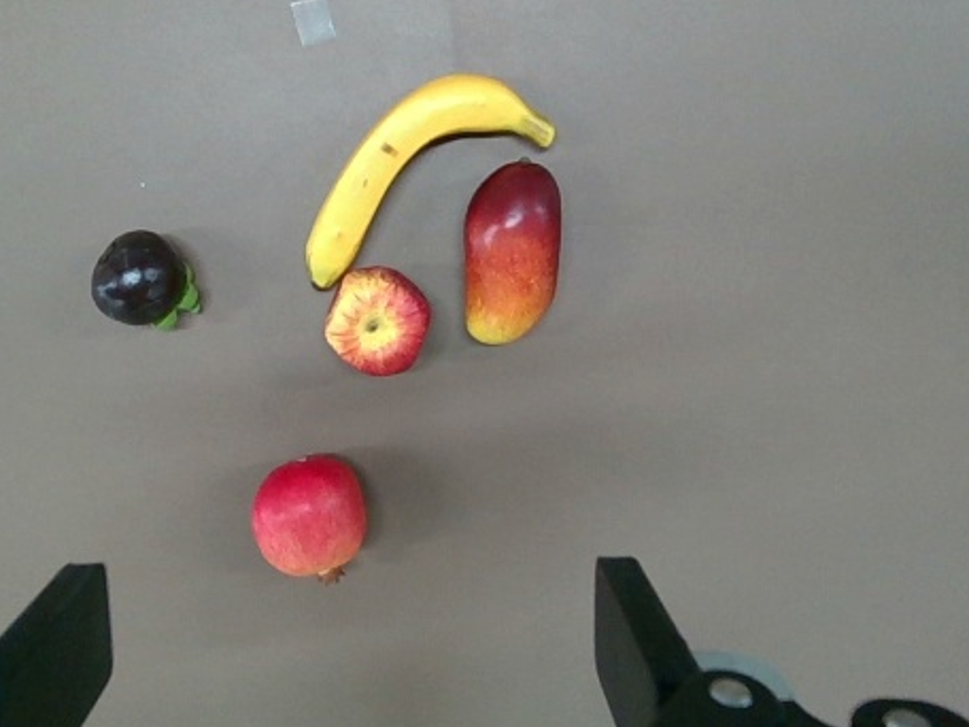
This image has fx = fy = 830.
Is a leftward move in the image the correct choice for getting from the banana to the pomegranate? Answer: Yes.
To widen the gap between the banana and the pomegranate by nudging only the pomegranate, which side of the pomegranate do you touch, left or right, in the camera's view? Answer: Right.
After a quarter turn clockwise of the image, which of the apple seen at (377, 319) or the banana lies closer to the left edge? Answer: The apple.
